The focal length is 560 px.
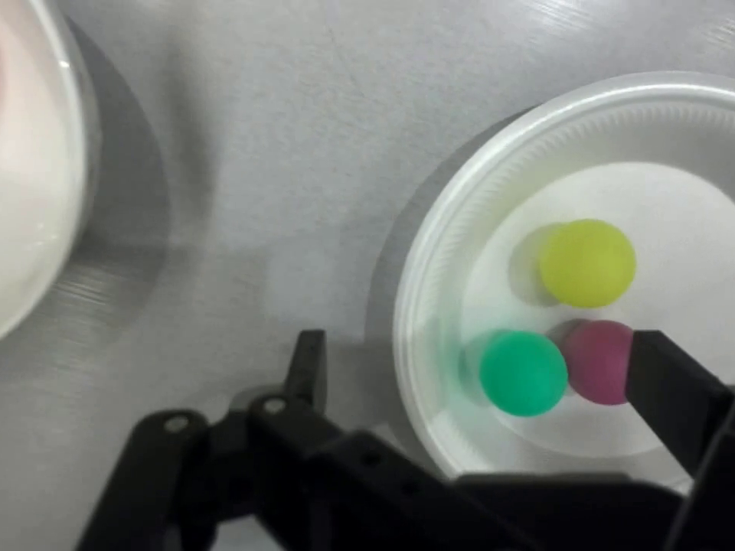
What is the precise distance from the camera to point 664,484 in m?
0.296

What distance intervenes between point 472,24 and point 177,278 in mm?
178

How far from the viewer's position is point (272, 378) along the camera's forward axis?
0.940ft

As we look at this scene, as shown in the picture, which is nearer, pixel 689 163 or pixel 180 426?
pixel 180 426

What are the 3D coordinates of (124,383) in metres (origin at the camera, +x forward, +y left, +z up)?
(0.283, 0.123, -0.054)

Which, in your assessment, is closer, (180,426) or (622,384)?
(180,426)

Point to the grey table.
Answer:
[286,190]

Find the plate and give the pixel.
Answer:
[710, 238]

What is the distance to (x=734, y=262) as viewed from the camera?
0.274m

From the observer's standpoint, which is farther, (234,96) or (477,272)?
(477,272)

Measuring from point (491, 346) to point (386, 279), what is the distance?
0.194ft

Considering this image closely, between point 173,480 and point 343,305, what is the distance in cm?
18.6

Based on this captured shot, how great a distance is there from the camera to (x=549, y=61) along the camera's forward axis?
251 millimetres

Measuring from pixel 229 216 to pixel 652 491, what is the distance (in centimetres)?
21.2

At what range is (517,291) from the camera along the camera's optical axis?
0.276 m

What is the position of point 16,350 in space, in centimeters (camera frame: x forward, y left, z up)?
(27.5, 17.2, -3.7)

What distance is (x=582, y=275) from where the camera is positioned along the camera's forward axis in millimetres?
241

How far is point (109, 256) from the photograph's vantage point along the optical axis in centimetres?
26.5

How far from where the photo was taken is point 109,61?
0.242m
